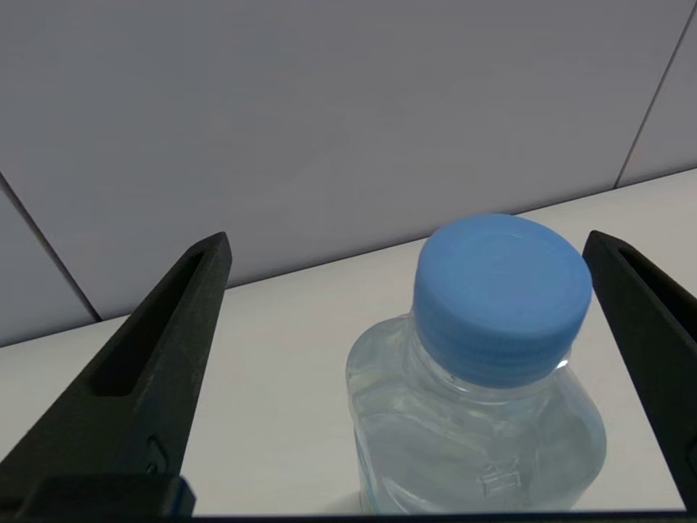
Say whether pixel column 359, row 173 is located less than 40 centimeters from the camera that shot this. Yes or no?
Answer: Yes.
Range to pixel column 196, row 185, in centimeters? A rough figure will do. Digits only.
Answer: 27
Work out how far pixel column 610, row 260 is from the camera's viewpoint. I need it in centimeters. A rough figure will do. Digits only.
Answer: 11
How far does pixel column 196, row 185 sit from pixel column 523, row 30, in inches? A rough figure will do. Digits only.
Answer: 8
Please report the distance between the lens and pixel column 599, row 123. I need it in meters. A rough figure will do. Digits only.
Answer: 0.33
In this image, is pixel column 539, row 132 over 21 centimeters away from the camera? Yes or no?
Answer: Yes.
